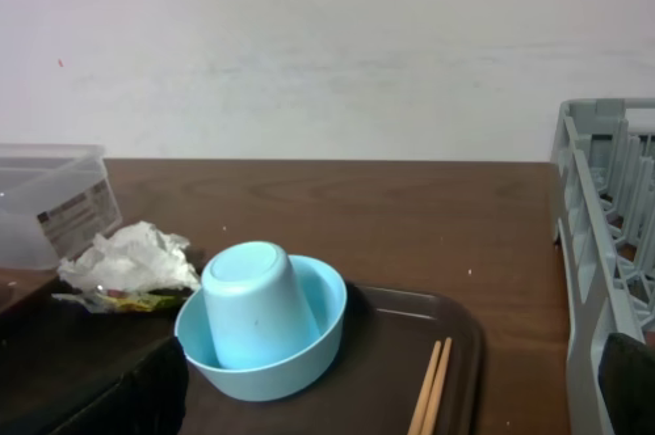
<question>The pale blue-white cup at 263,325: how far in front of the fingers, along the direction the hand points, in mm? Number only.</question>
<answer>142</answer>
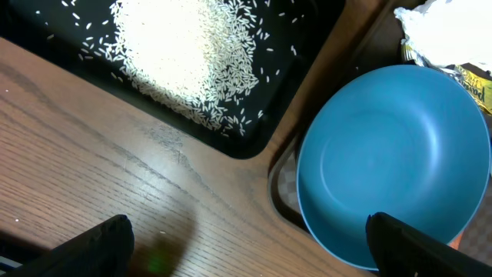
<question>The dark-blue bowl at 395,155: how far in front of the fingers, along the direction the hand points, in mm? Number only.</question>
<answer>178</answer>
